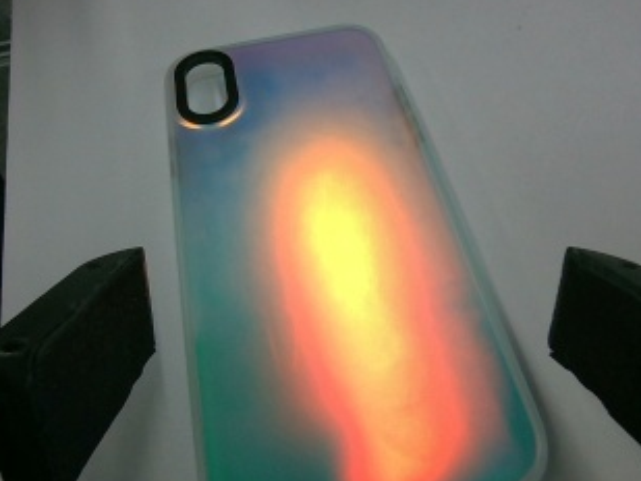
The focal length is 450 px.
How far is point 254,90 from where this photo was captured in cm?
15.4

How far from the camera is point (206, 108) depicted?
152 millimetres

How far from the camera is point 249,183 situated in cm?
13.7

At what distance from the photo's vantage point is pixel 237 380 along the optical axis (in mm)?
111

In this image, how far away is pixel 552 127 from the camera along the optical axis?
14.7cm

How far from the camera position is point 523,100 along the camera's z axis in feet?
0.500

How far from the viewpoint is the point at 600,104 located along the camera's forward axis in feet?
0.496

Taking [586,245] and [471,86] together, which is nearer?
[586,245]

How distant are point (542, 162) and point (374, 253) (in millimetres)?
62

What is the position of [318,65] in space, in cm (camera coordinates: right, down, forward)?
(-0.1, -6.2, 16.0)

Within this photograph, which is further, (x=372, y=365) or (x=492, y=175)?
(x=492, y=175)

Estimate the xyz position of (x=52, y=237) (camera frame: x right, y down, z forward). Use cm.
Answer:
(-7.8, -0.1, 13.0)

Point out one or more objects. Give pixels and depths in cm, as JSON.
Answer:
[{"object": "phone case", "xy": [349, 291], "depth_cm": 12.1}]

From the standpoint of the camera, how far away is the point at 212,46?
0.166m

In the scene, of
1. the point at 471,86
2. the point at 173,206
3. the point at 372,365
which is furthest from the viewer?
the point at 471,86

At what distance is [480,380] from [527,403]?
0.012 metres

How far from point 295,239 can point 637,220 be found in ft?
0.323

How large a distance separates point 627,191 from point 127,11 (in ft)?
0.621
